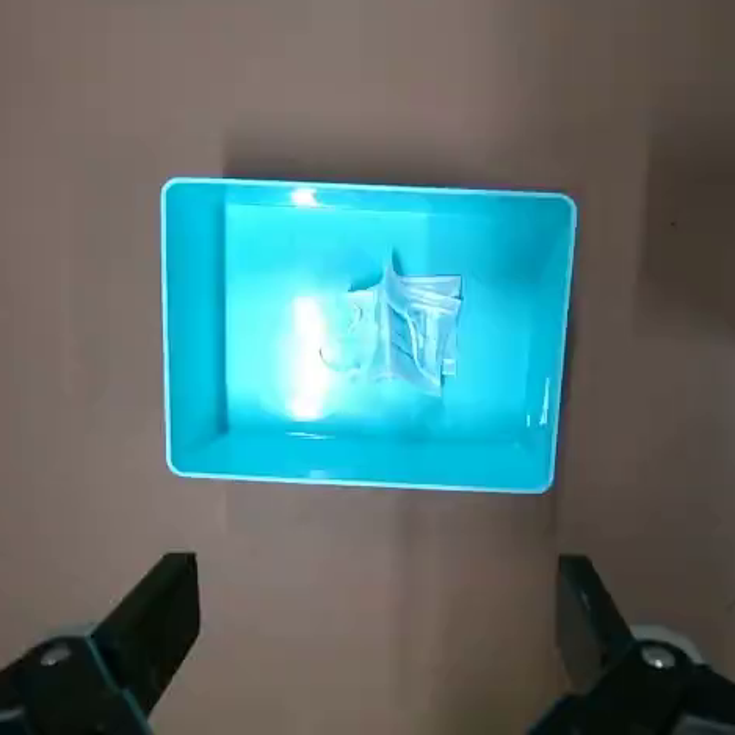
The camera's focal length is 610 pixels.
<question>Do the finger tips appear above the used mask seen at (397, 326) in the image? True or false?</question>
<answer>False</answer>
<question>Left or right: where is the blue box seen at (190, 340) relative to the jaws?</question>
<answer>Left</answer>
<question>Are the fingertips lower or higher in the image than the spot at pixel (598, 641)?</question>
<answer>Higher</answer>
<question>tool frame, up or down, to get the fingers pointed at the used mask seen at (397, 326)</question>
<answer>Up</answer>
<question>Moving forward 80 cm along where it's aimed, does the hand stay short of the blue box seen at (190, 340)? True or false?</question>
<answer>False</answer>
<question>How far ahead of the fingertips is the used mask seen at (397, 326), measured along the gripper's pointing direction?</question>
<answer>40.7 cm</answer>
